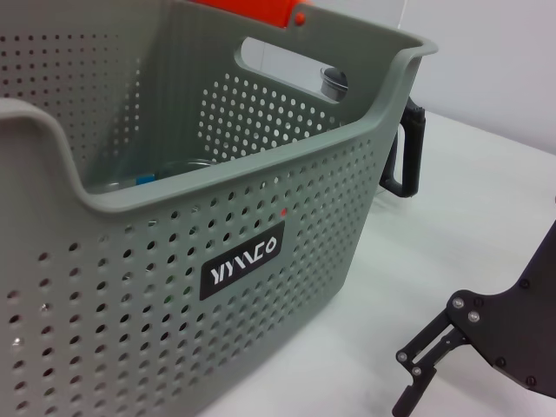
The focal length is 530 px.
The distance from the camera to the surface at 455,383 is 34.9 centimeters.
From the viewpoint, the surface at 191,158 is farther than the surface at 298,395 by approximately 18.5 centimeters.
The additional distance from the camera to the surface at 488,86, beyond the surface at 142,143, is 36.6 centimeters.
Along the camera's viewing axis, the surface at 300,43 is 41.0 centimeters out.
Taking depth into account, the surface at 488,86 and the surface at 142,143 are 60.9 centimeters apart.
The distance between the camera and the surface at 374,184 comes out to 35.7 centimeters.
